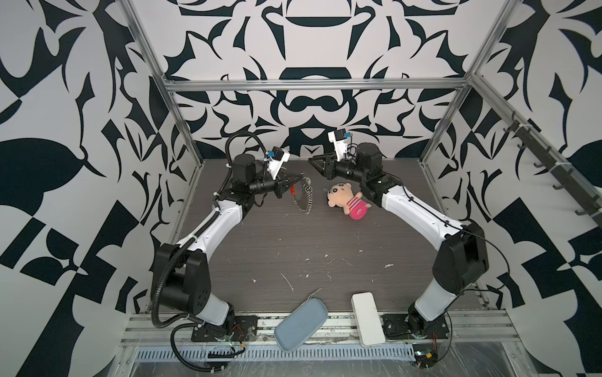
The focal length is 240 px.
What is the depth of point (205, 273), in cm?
46.7
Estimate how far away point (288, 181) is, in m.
0.778
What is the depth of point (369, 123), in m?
1.131
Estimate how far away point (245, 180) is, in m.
0.648
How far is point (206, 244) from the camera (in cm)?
48.2
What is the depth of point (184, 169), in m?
1.121
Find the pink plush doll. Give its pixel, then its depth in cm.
(340, 194), 100.4 cm
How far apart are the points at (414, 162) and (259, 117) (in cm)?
83.5
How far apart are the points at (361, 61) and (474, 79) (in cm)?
43.2
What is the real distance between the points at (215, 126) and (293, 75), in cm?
45.1
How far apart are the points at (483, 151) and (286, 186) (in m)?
0.747
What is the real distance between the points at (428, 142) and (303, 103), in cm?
67.8
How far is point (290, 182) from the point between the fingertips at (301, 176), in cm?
4.1
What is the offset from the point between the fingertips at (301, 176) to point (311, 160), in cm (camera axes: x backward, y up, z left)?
1.7, 5.0, -3.1
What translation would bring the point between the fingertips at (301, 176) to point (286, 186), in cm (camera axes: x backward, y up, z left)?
1.9, -3.3, 4.8
